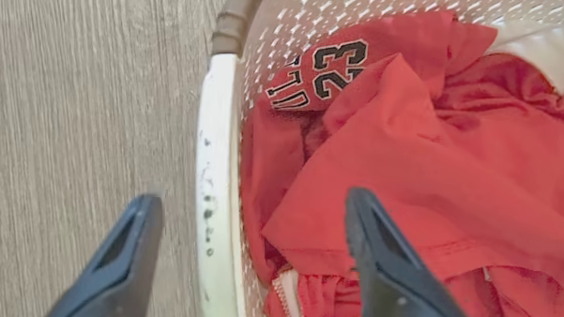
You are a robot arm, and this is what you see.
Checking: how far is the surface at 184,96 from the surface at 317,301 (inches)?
Roughly 6.3 inches in a straight line.
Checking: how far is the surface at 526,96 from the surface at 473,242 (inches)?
Roughly 3.8 inches in a straight line.
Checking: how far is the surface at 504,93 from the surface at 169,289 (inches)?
Roughly 9.5 inches in a straight line.
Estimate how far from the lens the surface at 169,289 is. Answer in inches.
Estimated at 11.9 inches.
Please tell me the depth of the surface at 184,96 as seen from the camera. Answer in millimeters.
Somewhere near 310 millimeters.
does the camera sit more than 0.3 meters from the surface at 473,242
no
